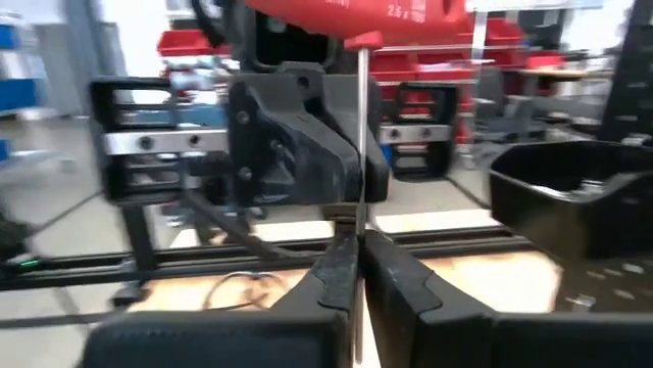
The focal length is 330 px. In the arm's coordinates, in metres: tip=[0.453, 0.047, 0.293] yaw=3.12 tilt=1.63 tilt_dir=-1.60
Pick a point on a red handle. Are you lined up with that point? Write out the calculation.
Red handle: pixel (357, 20)
Going straight down, the gripper lands at: (359, 241)
Error right in the image ≈ 0.003 m
Error up in the image ≈ 0.000 m
Image right, in the arm's axes = (cos(yaw), sin(yaw)) = (cos(3.12), sin(3.12)) = (-1.000, 0.022)
Image up, in the arm's axes = (-sin(yaw), cos(yaw)) = (-0.022, -1.000)
Move = error right × image right + error up × image up = 0.003 × (-1.000, 0.022) + 0.000 × (-0.022, -1.000) = (-0.003, 0.000) m
Target = tip + move = (0.453, 0.047) + (-0.003, 0.000) = (0.450, 0.047) m
Length of the move = √((-0.003)² + 0.000²) = 0.003 m
Lined up (within 0.02 m)? 0.003 < 0.02, so yes
